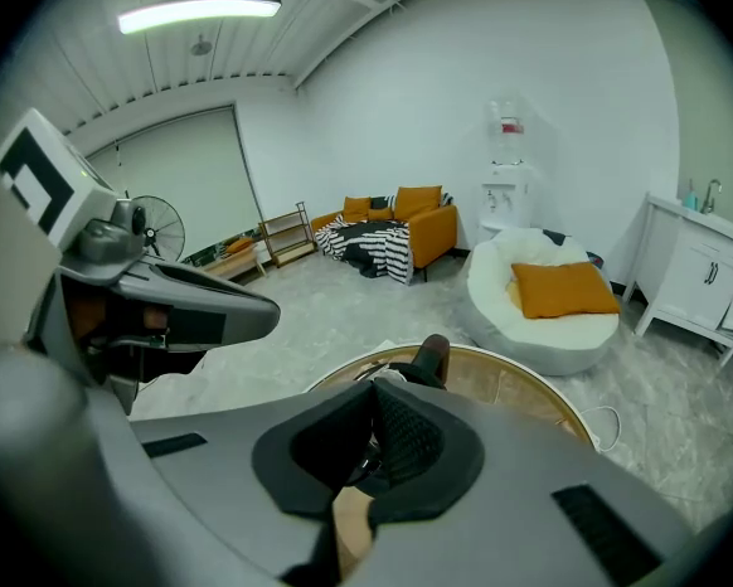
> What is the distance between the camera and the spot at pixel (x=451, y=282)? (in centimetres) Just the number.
142.5
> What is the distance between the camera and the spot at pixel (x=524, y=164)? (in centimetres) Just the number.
83.9
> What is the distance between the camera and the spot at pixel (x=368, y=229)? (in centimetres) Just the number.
187.5
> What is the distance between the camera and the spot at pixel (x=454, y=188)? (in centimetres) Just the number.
147.2
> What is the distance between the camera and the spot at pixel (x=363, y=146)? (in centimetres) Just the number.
188.3
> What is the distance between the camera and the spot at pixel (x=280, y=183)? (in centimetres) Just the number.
241.2
